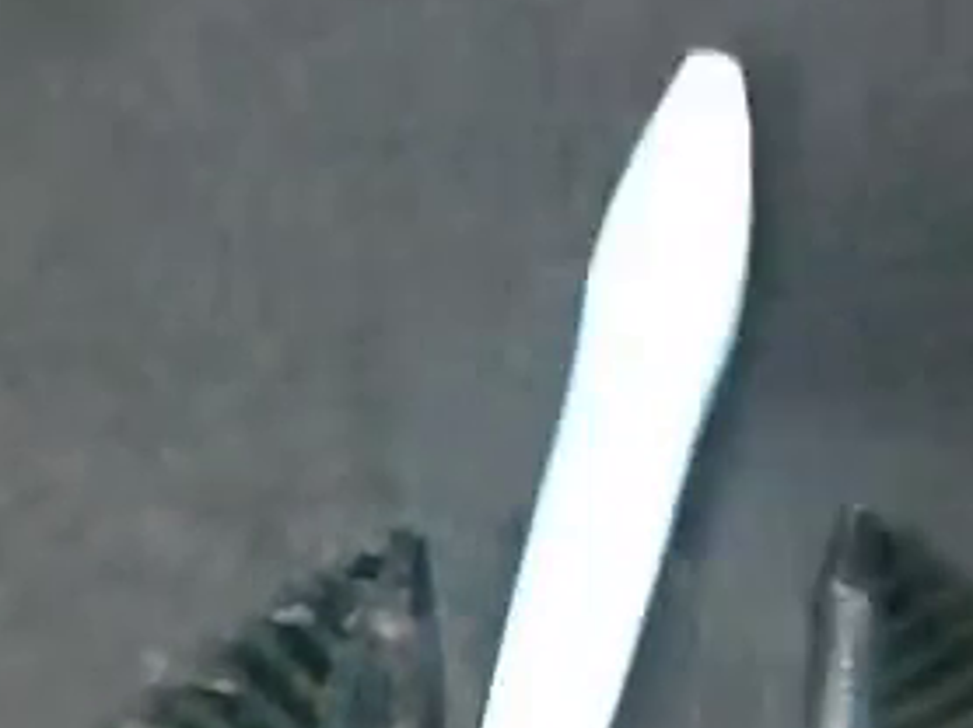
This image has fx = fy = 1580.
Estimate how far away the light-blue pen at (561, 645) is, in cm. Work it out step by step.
Physical size: about 1.2 cm
Opposite edges: (504, 629), (632, 666)
Size in pixels = sqrt((632 - 504)^2 + (666 - 629)^2) = 133 px
Distance = focal length * physical size / size in pixels = 1580 * 1.2 / 133 = 14.3 cm
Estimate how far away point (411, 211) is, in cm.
13.0
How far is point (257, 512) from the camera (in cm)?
14.6
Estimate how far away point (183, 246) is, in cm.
13.3
